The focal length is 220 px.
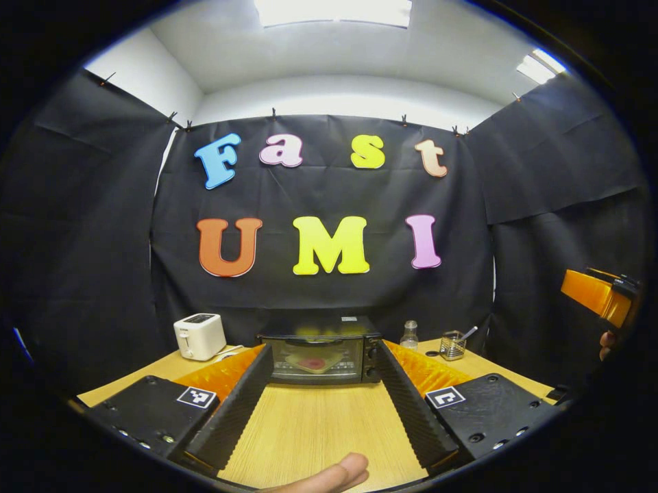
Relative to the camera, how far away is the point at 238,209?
936 mm

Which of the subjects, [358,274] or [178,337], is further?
[358,274]

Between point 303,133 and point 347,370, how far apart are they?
1.196 meters

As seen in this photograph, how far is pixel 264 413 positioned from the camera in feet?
1.108

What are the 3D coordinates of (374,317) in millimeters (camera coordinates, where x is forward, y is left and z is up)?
(897, -200, -351)

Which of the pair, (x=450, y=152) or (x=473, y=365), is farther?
(x=450, y=152)

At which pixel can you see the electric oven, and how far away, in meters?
[323,357], 0.481 meters

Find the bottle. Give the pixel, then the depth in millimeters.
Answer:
(410,336), 562 millimeters

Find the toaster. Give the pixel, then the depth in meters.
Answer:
(199, 336), 0.557 meters

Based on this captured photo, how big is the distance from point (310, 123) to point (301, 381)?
1.300 metres

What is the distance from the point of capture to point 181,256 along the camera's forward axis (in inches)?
32.45

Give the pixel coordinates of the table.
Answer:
(316, 428)

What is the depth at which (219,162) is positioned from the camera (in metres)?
0.952

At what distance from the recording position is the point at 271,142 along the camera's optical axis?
0.996 meters

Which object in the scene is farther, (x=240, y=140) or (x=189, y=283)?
(x=240, y=140)

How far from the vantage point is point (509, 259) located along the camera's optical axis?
80.2 centimetres

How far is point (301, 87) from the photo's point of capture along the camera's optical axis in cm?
115.3

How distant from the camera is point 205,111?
106.8 cm

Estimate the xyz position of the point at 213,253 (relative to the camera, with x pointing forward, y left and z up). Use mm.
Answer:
(869, 507, -30)

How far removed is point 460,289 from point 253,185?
115.3 cm

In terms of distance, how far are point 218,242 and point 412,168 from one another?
104.1 centimetres
